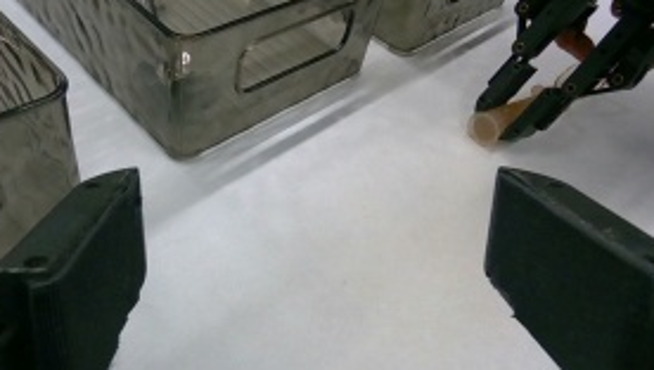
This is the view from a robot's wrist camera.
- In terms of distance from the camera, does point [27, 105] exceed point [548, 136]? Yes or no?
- no
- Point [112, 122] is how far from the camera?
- around 270 mm
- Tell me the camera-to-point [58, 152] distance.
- around 187 mm
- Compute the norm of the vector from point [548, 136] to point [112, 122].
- around 267 mm
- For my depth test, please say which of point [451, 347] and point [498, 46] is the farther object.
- point [498, 46]
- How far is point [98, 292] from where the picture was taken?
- around 74 mm
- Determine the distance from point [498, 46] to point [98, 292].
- around 390 mm
